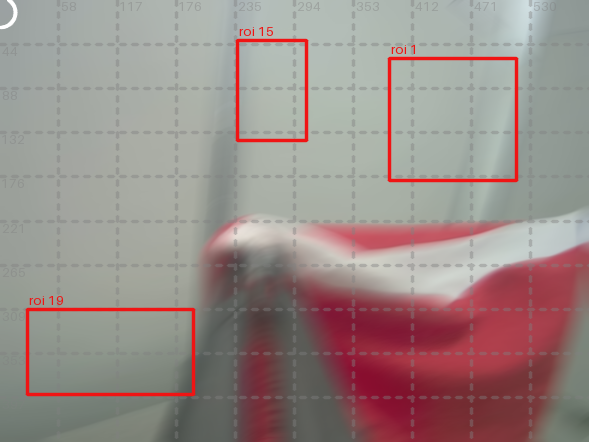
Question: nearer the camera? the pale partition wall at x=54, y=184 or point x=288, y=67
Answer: the pale partition wall at x=54, y=184

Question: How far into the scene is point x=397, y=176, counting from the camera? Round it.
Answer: ~102 cm

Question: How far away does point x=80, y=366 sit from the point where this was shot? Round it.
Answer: ~52 cm

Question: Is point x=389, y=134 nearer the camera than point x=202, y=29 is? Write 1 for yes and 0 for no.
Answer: 0

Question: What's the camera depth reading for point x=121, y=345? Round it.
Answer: ~57 cm

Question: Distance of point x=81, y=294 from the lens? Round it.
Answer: ~50 cm

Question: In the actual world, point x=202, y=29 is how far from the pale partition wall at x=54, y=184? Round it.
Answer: ~38 cm

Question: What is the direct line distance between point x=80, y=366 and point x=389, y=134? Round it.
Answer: ~97 cm

